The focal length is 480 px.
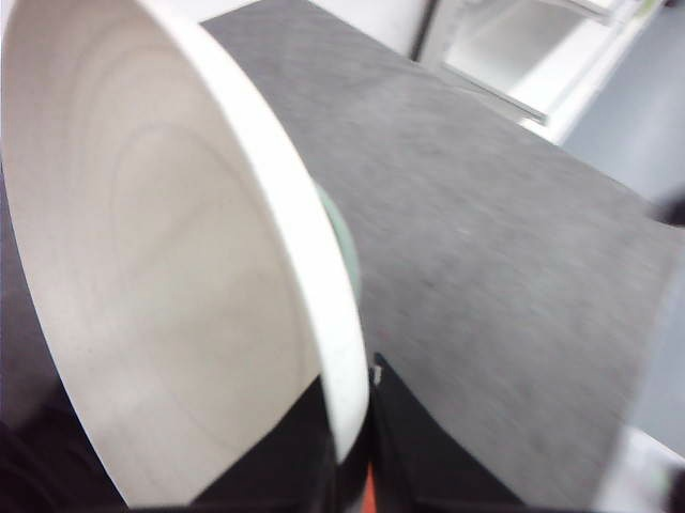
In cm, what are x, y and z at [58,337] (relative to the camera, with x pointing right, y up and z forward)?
(-13.3, -3.6, 21.8)

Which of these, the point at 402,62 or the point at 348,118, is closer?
the point at 348,118

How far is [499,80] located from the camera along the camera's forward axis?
1.532 metres

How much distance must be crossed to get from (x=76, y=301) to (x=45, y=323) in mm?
23

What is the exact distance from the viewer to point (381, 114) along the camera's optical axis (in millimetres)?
729

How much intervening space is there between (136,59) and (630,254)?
2.217 ft

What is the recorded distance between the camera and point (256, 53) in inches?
29.73

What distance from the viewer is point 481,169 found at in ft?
2.294

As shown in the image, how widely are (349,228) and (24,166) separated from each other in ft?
1.346

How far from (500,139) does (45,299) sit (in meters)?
0.674

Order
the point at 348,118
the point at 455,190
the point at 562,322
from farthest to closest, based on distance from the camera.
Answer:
the point at 348,118 > the point at 455,190 > the point at 562,322

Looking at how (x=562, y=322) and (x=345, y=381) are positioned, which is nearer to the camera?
(x=345, y=381)

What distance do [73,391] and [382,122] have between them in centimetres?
58.9

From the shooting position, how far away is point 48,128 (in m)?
0.175

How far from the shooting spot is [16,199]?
20.1 centimetres

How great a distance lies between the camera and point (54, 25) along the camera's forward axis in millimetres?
142

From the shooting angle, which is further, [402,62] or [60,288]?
[402,62]

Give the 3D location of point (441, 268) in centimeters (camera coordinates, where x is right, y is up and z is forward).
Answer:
(10.1, -1.5, 57.3)

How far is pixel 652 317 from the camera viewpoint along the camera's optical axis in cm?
59.5

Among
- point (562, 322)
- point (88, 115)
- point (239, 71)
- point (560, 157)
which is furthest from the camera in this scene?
point (560, 157)

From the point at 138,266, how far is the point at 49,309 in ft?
0.224

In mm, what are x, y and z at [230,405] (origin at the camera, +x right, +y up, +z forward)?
(-42, -51, 165)

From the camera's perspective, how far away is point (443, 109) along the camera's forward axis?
0.770 m
